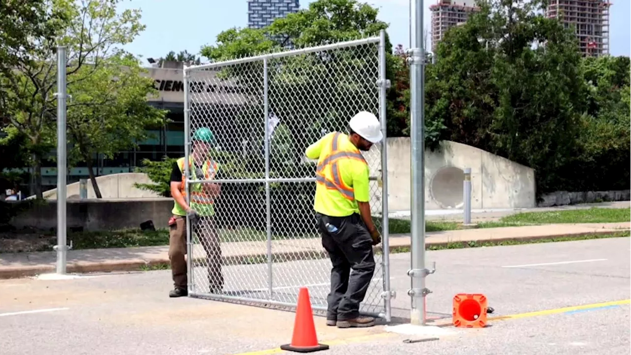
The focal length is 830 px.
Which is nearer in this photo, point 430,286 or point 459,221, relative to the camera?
point 430,286

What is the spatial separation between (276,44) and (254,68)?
71.9 ft

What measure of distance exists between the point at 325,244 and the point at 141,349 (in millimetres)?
1916

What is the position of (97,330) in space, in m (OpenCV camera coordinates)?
(-2.01, 1.40, 7.65)

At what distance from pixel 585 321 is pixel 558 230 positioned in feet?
37.4

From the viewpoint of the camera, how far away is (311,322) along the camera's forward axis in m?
6.66

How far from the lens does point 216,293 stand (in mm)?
9601

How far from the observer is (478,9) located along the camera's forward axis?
29550 mm

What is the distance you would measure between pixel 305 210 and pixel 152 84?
16.8m

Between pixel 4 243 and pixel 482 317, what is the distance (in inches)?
405

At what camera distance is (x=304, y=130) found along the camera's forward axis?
9524 mm

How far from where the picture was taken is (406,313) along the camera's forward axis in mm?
8414

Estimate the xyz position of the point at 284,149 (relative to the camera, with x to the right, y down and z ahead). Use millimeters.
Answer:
(-356, -327, 9656)

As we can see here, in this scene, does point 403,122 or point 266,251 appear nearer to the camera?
point 266,251

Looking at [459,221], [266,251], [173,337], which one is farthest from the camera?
[459,221]

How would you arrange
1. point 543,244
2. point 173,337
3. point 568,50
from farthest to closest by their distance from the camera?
point 568,50 > point 543,244 > point 173,337

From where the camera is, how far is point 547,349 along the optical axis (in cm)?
665

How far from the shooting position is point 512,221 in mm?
21751

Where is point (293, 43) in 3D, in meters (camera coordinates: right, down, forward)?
(-0.76, -4.68, 29.00)

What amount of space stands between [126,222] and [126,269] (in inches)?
238

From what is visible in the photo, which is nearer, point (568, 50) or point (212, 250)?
point (212, 250)

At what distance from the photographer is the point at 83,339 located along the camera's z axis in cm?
725

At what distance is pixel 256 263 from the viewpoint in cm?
1330
